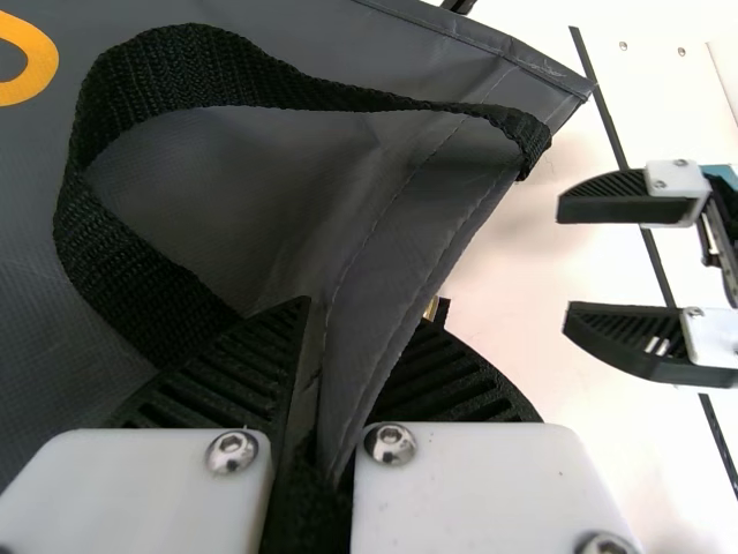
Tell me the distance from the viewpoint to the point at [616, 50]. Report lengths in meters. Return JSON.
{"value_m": 0.56}
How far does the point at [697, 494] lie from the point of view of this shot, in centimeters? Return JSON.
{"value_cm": 44}
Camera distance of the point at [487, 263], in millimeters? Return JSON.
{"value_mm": 393}
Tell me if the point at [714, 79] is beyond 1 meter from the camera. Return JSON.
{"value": false}
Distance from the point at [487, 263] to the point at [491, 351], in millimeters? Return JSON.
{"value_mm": 76}
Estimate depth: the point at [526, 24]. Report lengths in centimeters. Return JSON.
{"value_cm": 49}
